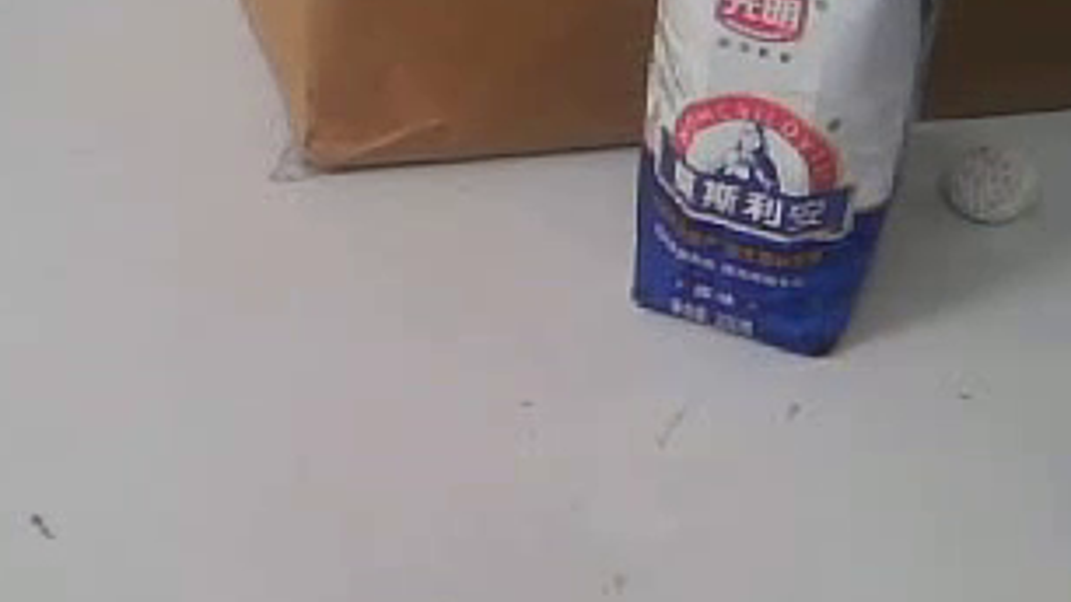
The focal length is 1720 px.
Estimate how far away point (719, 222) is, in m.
0.347
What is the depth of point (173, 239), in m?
0.394
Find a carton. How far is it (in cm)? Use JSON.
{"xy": [803, 71], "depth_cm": 31.8}
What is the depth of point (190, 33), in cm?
46.1
